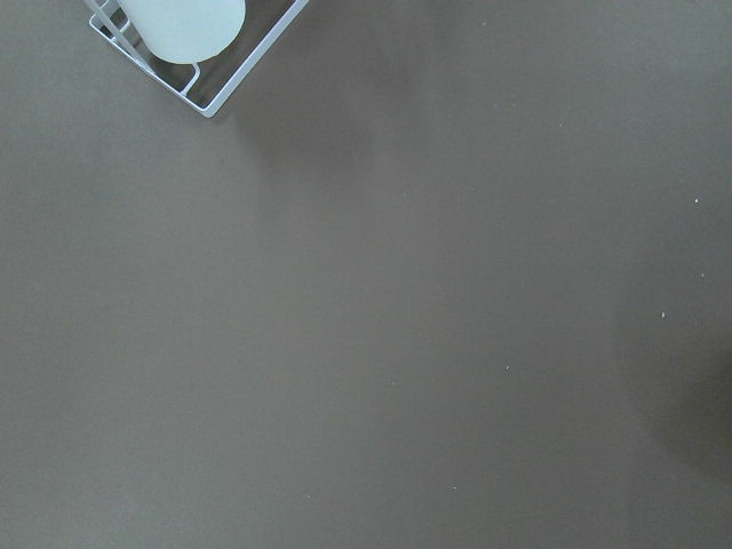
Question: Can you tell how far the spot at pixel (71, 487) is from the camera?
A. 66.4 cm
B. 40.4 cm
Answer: B.

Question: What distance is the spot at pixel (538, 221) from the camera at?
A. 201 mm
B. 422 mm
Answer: B.

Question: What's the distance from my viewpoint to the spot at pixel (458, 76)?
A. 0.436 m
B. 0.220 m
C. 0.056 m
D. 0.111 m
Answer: A.

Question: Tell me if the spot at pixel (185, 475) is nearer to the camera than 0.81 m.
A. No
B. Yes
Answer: B.

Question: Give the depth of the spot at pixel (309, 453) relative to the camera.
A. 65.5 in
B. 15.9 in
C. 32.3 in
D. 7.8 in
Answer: B.

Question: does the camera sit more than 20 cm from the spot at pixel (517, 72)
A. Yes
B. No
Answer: A.

